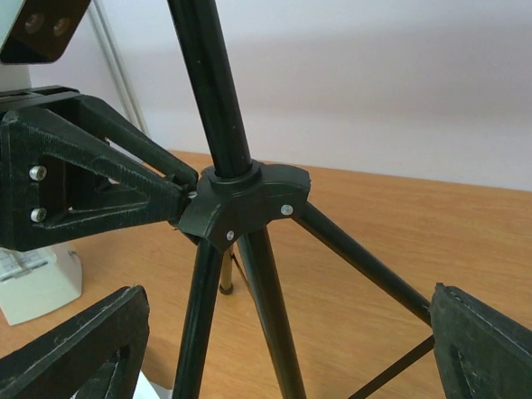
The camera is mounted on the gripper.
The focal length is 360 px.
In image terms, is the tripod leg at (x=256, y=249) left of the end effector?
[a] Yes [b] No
a

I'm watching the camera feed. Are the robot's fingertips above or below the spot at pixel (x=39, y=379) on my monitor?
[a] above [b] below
a

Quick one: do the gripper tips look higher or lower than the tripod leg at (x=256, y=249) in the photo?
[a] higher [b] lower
b

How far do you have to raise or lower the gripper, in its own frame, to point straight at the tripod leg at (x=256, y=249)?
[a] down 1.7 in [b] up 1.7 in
a

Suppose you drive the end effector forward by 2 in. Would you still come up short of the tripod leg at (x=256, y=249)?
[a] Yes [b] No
a

